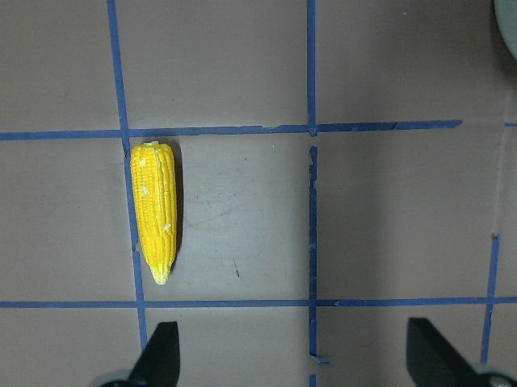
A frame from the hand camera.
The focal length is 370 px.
gripper-frame up/down to the corn at pixel (153, 177) ... Up 45 mm
forward distance from the jaw tips along the gripper's pointing direction to the corn at pixel (153, 177) ... 289 mm
lateral move to align with the corn at pixel (153, 177) ... Left 141 mm
